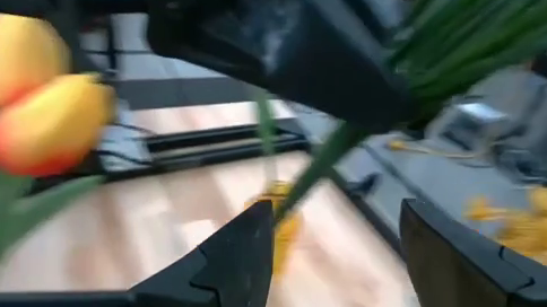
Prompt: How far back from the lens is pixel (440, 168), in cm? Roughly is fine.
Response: 241 cm

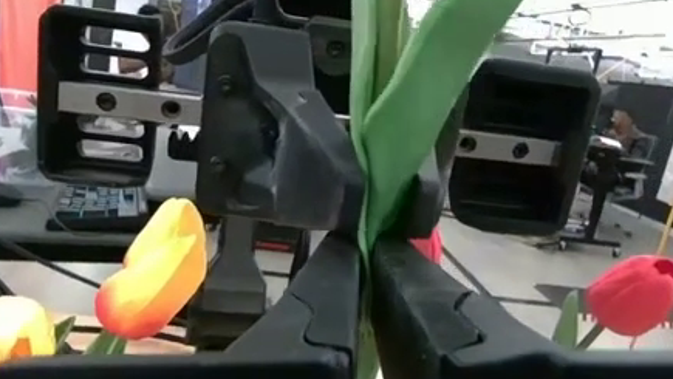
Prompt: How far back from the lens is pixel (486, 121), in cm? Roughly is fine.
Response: 18 cm

